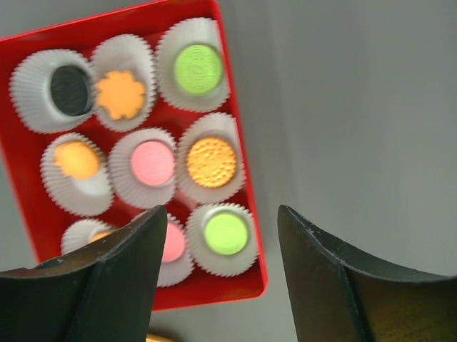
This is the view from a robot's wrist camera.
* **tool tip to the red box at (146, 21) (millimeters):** 178
